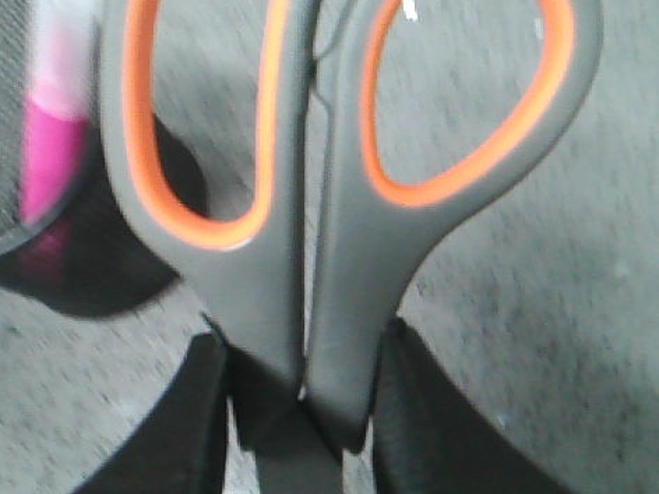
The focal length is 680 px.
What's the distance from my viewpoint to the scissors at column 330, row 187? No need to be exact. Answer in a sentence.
The scissors at column 330, row 187 have a depth from the camera of 11 centimetres.
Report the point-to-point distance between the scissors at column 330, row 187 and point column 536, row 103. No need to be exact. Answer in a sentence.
The Euclidean distance from the scissors at column 330, row 187 to point column 536, row 103 measures 4 centimetres.
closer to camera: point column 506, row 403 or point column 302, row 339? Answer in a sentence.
Between point column 302, row 339 and point column 506, row 403, the nearer to the camera turns out to be point column 302, row 339.
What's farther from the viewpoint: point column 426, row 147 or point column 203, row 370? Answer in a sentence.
Of point column 426, row 147 and point column 203, row 370, the more remote from the camera is point column 426, row 147.
